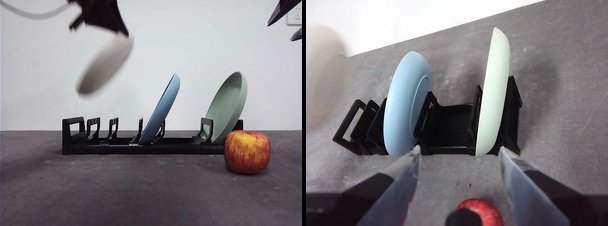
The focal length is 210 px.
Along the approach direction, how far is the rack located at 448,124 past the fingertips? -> 0.32 m
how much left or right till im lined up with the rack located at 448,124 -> 0.03 m to the left
